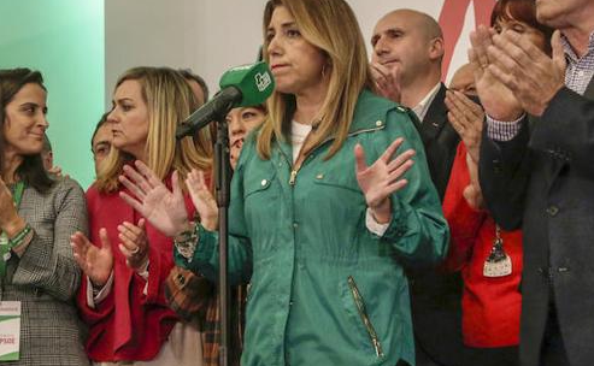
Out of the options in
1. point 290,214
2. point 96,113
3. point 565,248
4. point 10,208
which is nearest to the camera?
point 565,248

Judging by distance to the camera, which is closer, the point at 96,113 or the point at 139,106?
the point at 139,106

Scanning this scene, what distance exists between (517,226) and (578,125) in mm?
478

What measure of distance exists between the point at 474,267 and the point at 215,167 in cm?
85

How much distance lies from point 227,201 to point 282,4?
781mm

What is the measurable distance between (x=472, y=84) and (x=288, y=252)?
1.21 metres

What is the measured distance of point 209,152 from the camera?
3.93 m

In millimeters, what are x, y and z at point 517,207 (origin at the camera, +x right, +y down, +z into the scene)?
(519, 58, 2560)

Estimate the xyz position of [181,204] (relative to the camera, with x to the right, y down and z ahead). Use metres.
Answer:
(-0.33, 0.06, 3.13)

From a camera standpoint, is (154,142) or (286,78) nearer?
(286,78)

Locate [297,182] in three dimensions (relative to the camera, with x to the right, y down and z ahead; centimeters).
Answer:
(0, 0, 282)

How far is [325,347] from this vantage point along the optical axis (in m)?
2.63

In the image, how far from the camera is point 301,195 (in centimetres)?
278

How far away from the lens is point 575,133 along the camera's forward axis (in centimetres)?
218

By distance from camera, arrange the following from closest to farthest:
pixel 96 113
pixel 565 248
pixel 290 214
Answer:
1. pixel 565 248
2. pixel 290 214
3. pixel 96 113

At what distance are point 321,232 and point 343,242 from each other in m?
0.06

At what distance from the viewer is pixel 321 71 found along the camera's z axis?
3038 millimetres

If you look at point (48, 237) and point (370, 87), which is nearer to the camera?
point (370, 87)

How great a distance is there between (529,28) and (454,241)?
702mm

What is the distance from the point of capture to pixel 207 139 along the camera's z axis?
394 cm

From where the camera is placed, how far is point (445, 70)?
14.9 ft

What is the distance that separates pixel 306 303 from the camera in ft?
8.76

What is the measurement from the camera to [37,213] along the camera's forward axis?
379 centimetres
